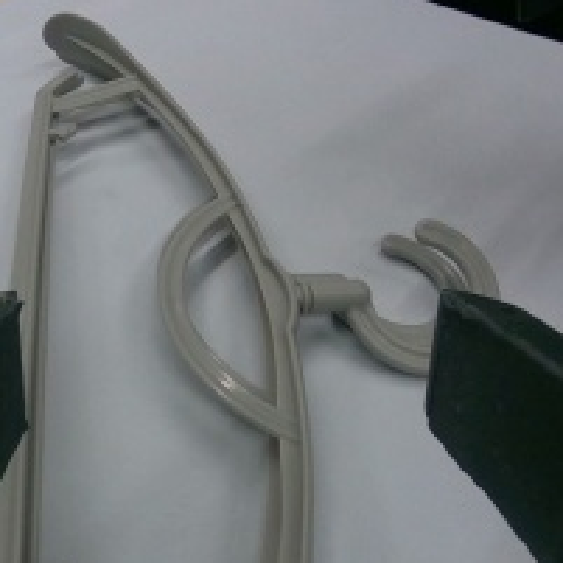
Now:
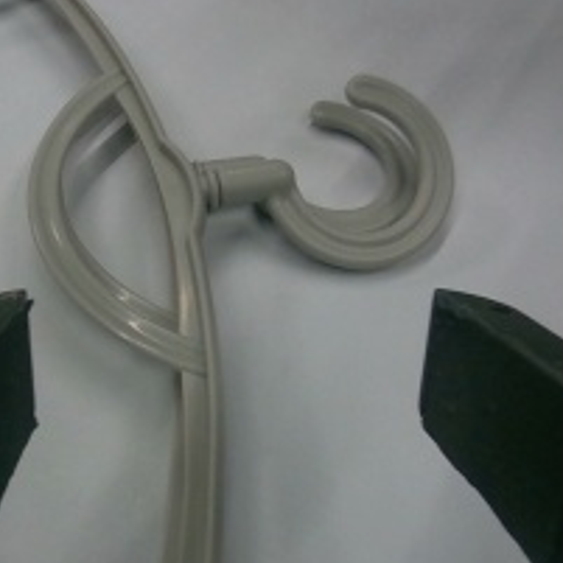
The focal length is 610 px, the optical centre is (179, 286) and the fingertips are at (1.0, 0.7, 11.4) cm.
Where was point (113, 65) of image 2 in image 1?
[226, 190]
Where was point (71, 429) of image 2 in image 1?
[180, 479]
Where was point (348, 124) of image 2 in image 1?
[412, 255]
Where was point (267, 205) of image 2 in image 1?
[347, 315]
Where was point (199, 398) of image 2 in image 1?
[293, 459]
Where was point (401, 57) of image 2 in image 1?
[459, 206]
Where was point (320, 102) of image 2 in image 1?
[390, 234]
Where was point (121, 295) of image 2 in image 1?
[221, 367]
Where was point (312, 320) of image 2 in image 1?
[379, 412]
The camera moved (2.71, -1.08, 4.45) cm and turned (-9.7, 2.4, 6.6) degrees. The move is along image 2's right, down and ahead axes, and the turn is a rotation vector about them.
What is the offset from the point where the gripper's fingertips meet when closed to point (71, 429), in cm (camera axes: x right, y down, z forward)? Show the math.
Match in image 1: (180, 479)
Lens distortion: small
Without the rotation = (180, 479) rotated by (9.7, -2.4, -6.6) degrees = (170, 371)
Disparity in x = 170 - 71 = 99 px
Pixels from centre = 170 - 179 = -9 px
Depth = (focal length × move right - pixels from centre × move ahead) / disparity = (610 × 2.71 - (-9) × 4.45) / 99 = (1653.1 - (-40.05)) / 99 = 1693.15 / 99 = 17.1 cm
Right of the camera = (x - centre x) × depth / focal length = (71 - 179) × 17.1 / 610 = -3.0 cm
Down from the camera = (y - centre y) × depth / focal length = (429 - 286) × 17.1 / 610 = 4.0 cm
Offset = (right, down, depth) - fingertips = (-3.0, 4.0, 17.1) - (1.0, 0.7, 11.4) = (-4.0, 3.3, 5.7) cm
Between the fingers? no
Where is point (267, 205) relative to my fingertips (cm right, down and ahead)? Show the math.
Match in image 1: (347, 315)
Lens distortion: small
Without the rotation = (347, 315) rotated by (9.7, -2.4, -6.6) degrees = (317, 194)
Disparity in x = 317 - 267 = 50 px
Pixels from centre = 317 - 179 = 138 px
Depth = (focal length × move right - pixels from centre × move ahead) / disparity = (610 × 2.71 - 138 × 4.45) / 50 = (1653.1 - 614.1) / 50 = 1039 / 50 = 20.8 cm
Right of the camera = (x - centre x) × depth / focal length = (267 - 179) × 20.8 / 610 = 3.0 cm
Down from the camera = (y - centre y) × depth / focal length = (205 - 286) × 20.8 / 610 = -2.8 cm
Offset = (right, down, depth) - fingertips = (3.0, -2.8, 20.8) - (1.0, 0.7, 11.4) = (2.0, -3.5, 9.4) cm
Between the fingers? no
